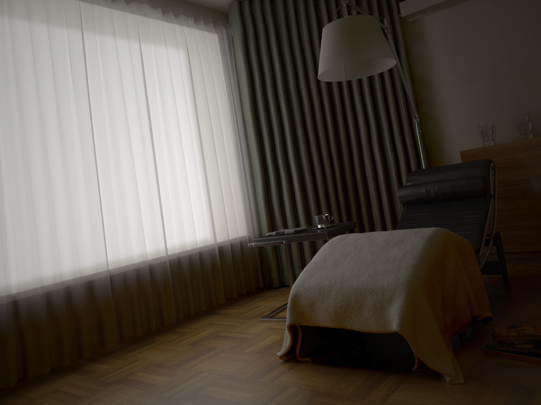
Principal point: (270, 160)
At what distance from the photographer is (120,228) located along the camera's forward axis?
9.71 ft

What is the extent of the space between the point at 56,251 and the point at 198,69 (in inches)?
70.6

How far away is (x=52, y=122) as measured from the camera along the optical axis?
2729mm

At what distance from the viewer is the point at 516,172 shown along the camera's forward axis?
344 centimetres

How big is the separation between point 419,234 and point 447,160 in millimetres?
2259

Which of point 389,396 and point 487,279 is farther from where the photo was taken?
point 487,279

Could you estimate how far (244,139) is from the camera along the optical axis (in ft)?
13.2

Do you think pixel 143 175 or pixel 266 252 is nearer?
pixel 143 175

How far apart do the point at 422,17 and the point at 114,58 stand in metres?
2.75

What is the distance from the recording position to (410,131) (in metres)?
4.10

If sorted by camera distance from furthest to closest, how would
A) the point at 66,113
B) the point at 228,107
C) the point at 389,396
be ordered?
the point at 228,107 → the point at 66,113 → the point at 389,396

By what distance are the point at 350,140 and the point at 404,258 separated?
7.23ft

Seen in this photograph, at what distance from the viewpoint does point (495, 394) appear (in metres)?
1.58

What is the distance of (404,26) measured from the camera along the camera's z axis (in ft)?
14.4

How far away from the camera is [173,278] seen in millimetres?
3217

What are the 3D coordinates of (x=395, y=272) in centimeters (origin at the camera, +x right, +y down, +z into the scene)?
(51, 46, 192)

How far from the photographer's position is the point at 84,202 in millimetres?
2809

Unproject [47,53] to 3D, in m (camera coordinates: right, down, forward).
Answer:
(-1.33, -0.64, 2.77)

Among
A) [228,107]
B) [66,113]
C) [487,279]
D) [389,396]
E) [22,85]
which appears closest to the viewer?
[389,396]

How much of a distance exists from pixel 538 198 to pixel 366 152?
1.35 meters

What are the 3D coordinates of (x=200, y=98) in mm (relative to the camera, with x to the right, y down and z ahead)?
(-554, -493, 3692)

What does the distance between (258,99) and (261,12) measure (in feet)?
2.50
